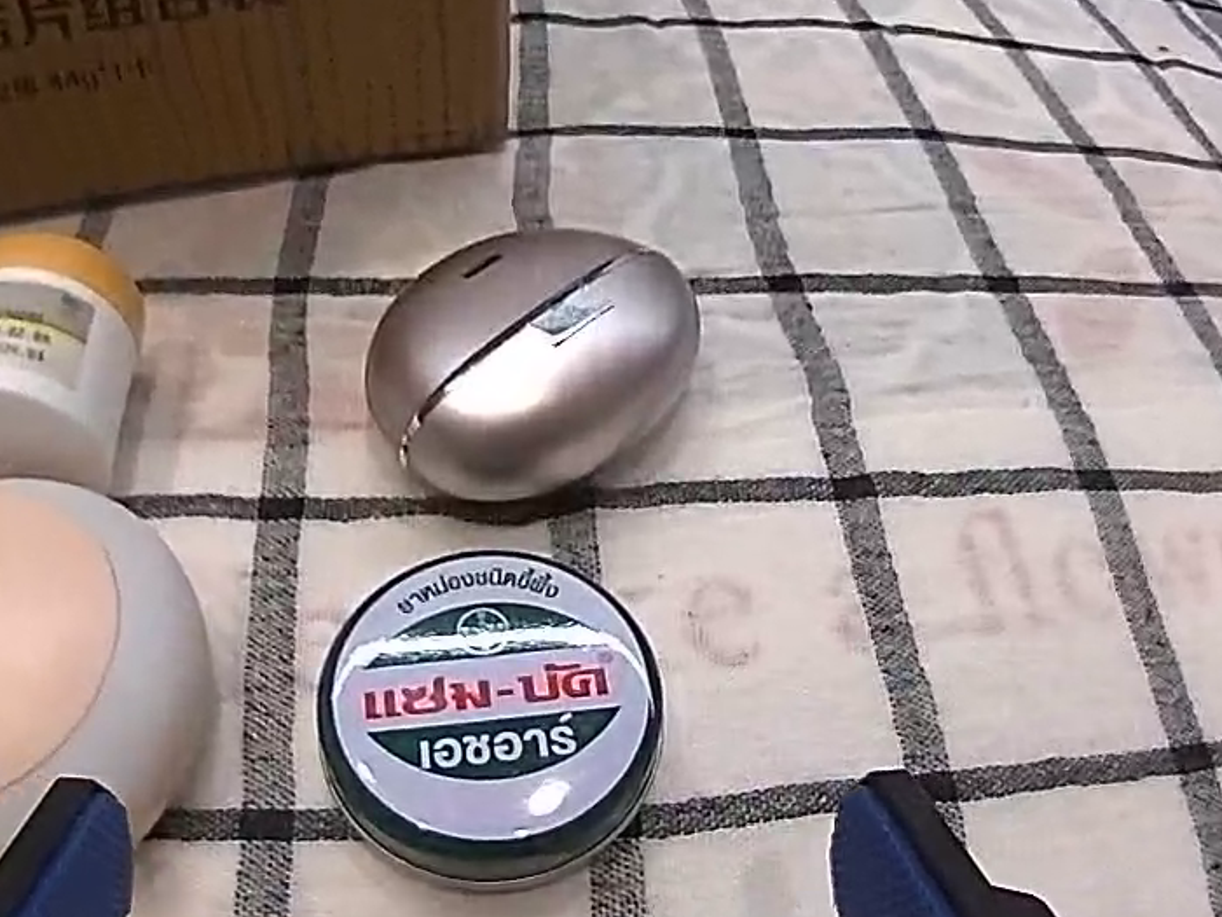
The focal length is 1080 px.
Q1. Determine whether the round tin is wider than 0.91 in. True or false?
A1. True

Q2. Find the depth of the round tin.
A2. 5.7 in

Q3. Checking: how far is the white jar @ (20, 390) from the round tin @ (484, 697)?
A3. 3.4 in

